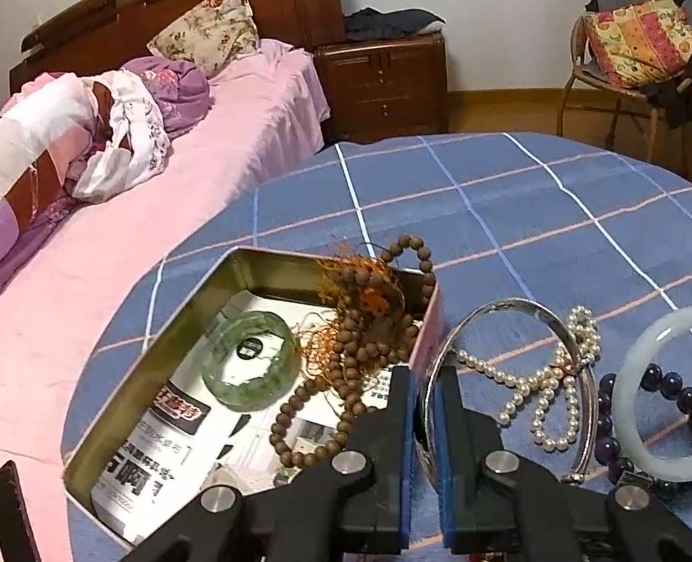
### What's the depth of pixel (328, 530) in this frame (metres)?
Approx. 0.063 metres

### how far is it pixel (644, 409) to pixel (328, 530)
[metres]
Approx. 0.208 metres

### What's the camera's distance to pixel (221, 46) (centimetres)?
Approx. 141.8 centimetres

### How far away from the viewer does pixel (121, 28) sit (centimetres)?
Approx. 157.2 centimetres

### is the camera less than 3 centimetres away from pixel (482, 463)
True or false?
False

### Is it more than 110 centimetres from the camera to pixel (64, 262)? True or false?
False

